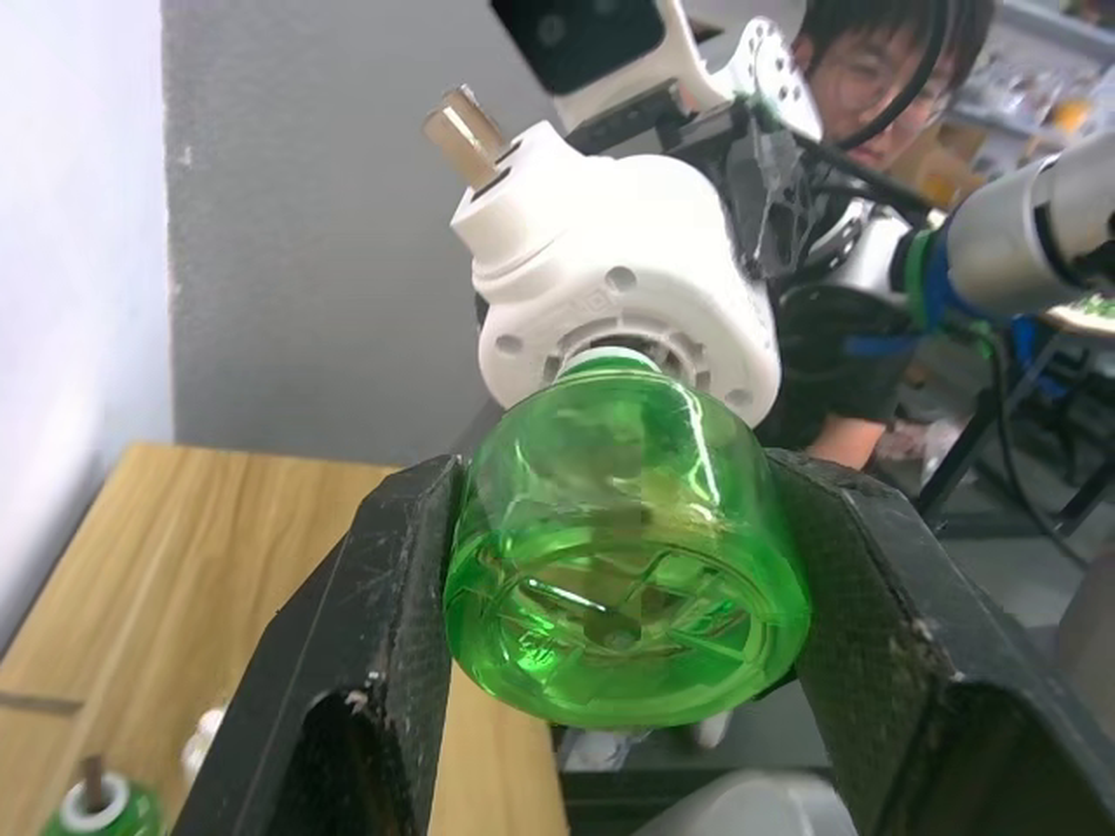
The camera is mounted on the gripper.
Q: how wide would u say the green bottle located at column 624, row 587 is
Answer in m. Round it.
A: Somewhere near 0.04 m.
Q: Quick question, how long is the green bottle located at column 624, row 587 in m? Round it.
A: Around 0.06 m long.
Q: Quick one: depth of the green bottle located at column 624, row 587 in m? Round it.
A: Looks like 0.08 m.
